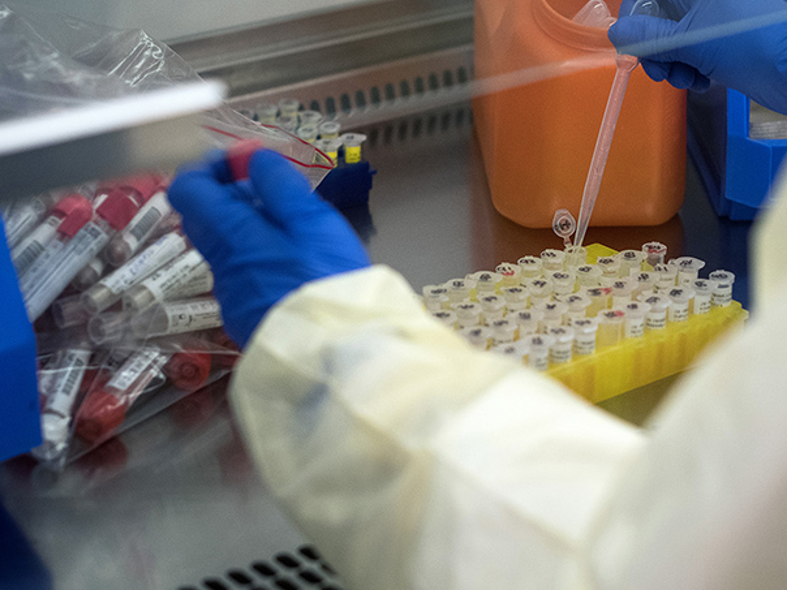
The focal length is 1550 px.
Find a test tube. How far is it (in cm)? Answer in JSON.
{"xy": [60, 401], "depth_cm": 82.5}
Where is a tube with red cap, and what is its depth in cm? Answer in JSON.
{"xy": [89, 242], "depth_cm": 86.0}
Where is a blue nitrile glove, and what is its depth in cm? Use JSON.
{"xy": [729, 34], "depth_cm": 91.3}
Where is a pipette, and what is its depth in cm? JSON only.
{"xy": [609, 125], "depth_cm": 97.9}
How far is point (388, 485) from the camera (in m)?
0.621
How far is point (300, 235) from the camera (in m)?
0.733
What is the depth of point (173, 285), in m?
0.869
